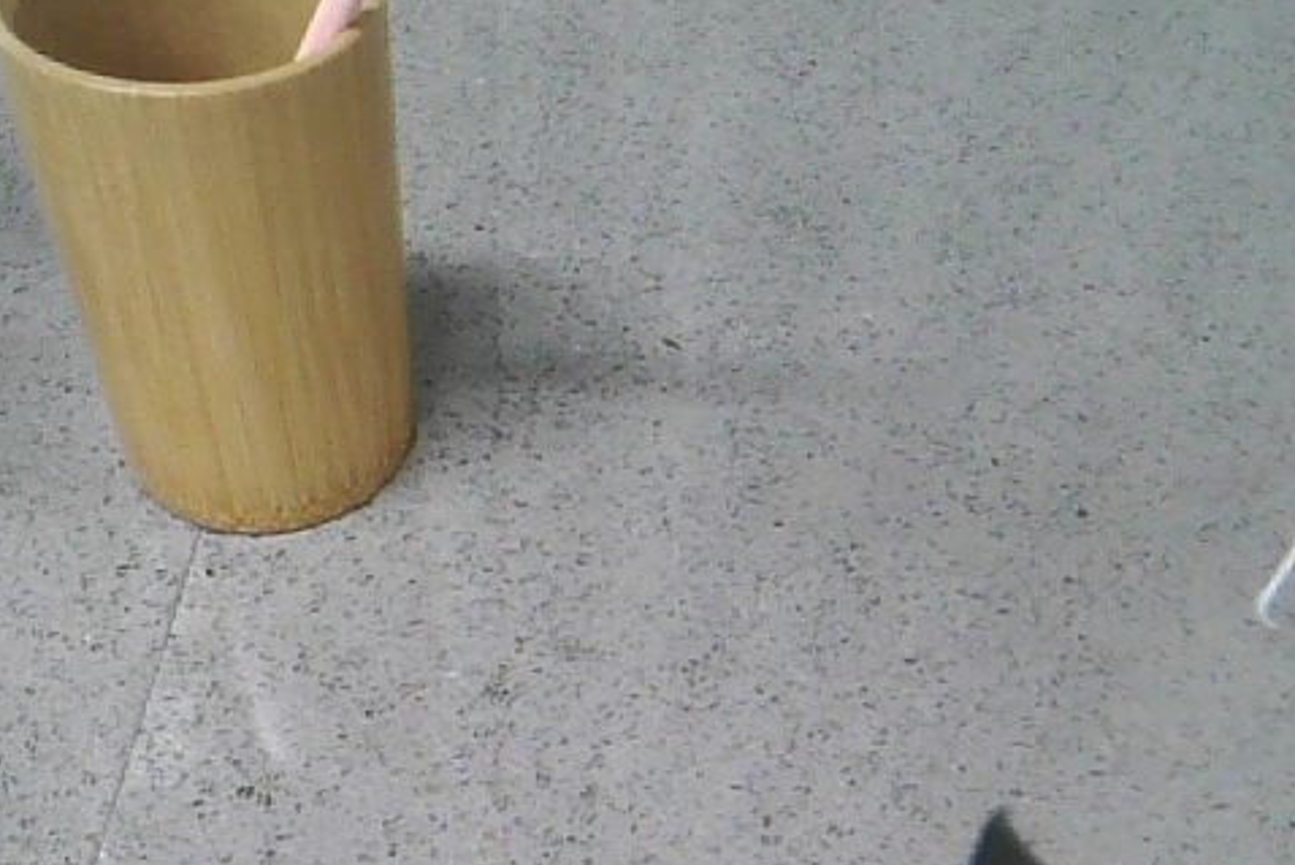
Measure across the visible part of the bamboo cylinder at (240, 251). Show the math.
Physical span ~ 7.5 cm
Opposite edges: (66, 265), (401, 240)
Span in pixels = sqrt((401 - 66)**2 + (265 - 240)**2) = 336 px
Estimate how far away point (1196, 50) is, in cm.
50.6
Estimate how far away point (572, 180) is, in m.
0.45
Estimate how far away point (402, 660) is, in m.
0.34
